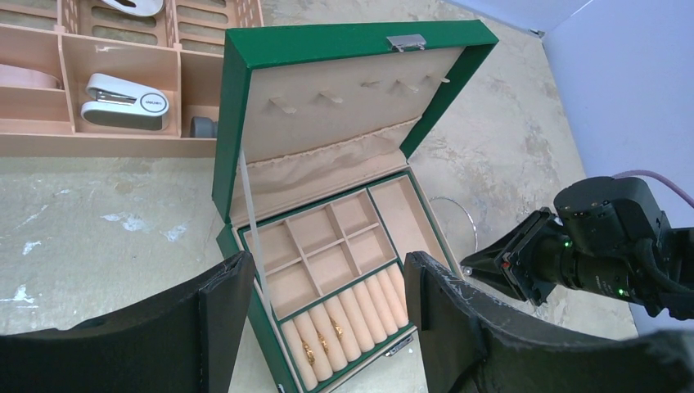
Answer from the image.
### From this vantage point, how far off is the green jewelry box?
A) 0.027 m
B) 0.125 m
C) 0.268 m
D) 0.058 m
C) 0.268 m

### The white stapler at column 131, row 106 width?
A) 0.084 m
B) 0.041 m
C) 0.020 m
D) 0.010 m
B) 0.041 m

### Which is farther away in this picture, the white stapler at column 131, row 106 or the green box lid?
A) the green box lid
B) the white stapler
B) the white stapler

